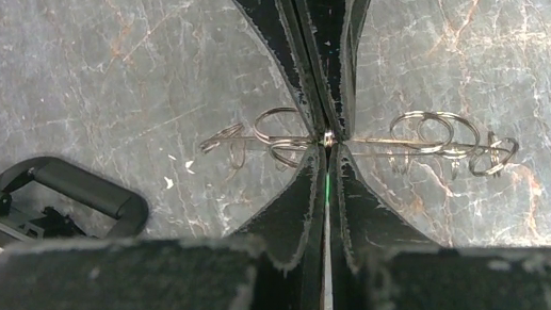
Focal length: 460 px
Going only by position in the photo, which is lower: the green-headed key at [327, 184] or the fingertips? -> The green-headed key at [327, 184] is lower in the photo.
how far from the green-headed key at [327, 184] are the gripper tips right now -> Looks like 41 mm.
